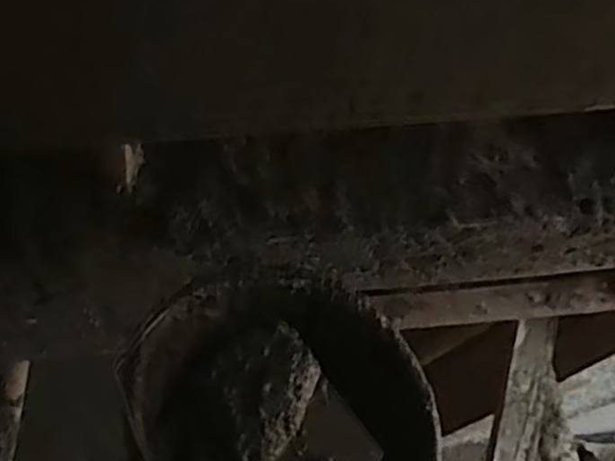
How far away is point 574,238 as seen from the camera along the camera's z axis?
34.73 inches

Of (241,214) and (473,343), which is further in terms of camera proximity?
(473,343)

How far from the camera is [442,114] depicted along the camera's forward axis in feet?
1.899

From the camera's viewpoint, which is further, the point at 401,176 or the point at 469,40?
the point at 401,176

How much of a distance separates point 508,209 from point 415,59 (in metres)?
0.334

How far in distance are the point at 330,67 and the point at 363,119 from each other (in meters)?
0.077

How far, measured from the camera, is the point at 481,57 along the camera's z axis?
516 mm

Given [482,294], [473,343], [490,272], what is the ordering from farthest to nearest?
[473,343], [482,294], [490,272]

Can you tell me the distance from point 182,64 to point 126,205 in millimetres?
300

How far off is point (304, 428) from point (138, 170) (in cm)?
34.3

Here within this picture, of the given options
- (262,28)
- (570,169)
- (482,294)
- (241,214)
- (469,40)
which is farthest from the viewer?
(482,294)

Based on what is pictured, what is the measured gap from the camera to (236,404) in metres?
0.507

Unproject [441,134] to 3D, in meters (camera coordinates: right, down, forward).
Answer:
(0.148, -0.106, 0.836)

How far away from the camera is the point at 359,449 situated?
53.4 cm

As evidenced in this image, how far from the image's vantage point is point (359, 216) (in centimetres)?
77.4

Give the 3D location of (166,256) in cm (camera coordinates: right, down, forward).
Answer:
(-15.3, 2.8, 76.1)

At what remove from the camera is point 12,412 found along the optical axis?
52.23 inches

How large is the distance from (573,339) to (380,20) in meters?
1.258

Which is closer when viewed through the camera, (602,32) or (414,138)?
(602,32)

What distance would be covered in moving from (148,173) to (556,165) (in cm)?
45.3

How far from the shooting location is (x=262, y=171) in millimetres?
783

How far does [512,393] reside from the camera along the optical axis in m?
1.419

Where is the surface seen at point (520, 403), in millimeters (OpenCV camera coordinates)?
(402, 332, 1417)
